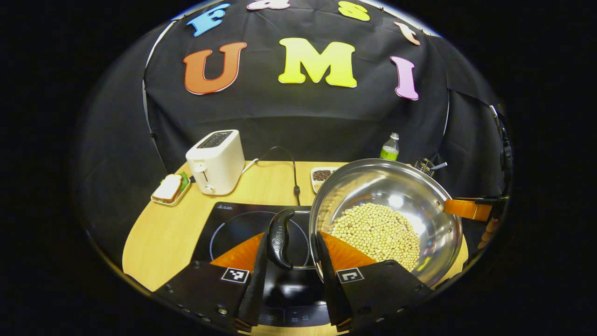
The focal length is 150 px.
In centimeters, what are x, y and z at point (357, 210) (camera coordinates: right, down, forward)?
(9.6, 7.1, 21.5)

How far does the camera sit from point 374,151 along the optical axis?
2.223 ft

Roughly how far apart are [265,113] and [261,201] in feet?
1.273

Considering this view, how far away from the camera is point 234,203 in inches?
12.76

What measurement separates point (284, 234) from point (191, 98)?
68.1 centimetres

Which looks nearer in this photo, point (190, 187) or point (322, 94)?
point (190, 187)

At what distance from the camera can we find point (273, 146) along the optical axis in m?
0.624

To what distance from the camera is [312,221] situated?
0.143 m

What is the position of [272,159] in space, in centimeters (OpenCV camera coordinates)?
(-10.8, -5.8, 64.8)

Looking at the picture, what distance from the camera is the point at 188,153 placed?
0.313 meters

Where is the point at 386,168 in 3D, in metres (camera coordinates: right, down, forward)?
(0.156, -0.006, 0.227)

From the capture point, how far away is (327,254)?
0.314ft

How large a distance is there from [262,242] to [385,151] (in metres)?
0.427

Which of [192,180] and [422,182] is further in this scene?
[192,180]

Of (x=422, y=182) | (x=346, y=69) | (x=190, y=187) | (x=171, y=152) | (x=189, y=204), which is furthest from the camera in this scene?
(x=171, y=152)

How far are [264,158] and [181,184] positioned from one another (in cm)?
37.1

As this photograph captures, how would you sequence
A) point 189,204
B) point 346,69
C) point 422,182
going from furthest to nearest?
point 346,69 → point 189,204 → point 422,182

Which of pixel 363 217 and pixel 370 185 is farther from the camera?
pixel 370 185

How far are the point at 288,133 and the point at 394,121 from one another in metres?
0.526

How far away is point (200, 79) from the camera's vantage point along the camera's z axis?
1.322ft

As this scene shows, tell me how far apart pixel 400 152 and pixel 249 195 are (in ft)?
2.420

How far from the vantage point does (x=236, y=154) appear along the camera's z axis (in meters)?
0.440

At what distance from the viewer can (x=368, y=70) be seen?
450 millimetres
